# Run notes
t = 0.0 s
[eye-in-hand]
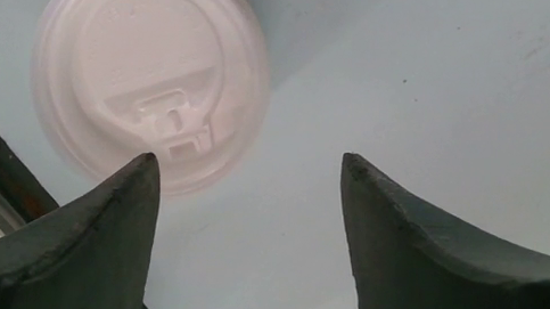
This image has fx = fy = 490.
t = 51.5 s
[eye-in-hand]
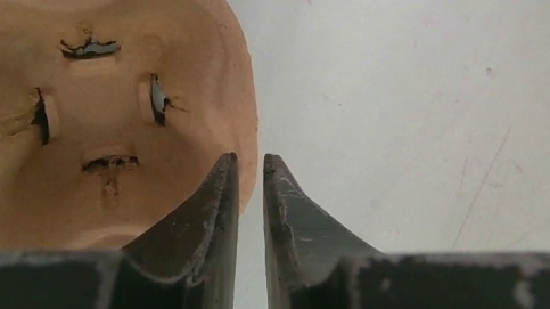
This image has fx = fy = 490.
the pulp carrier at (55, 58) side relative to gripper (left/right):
Left.
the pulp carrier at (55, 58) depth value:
18.6 centimeters.
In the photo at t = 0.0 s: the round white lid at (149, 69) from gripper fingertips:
6.4 centimeters.
